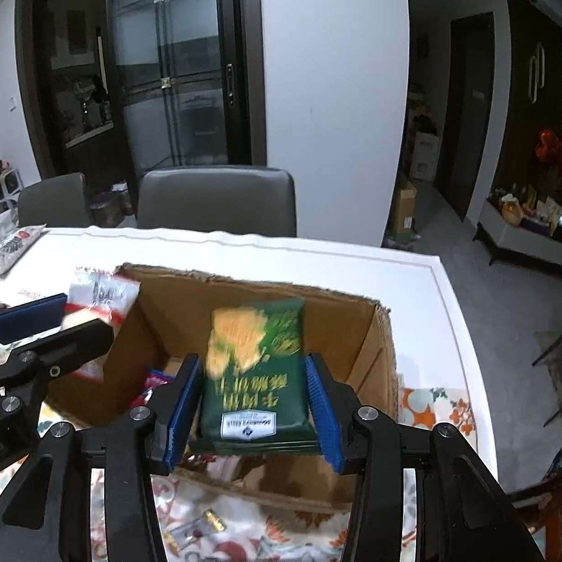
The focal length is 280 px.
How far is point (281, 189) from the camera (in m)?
0.543
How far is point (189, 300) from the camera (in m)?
0.247
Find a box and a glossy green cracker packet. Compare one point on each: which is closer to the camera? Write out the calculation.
Box: at (404, 200), depth ≈ 115.0 cm
Glossy green cracker packet: at (255, 409), depth ≈ 9.5 cm
Depths: 9.5 < 115.0
Closer to the camera: glossy green cracker packet
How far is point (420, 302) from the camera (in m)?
0.394
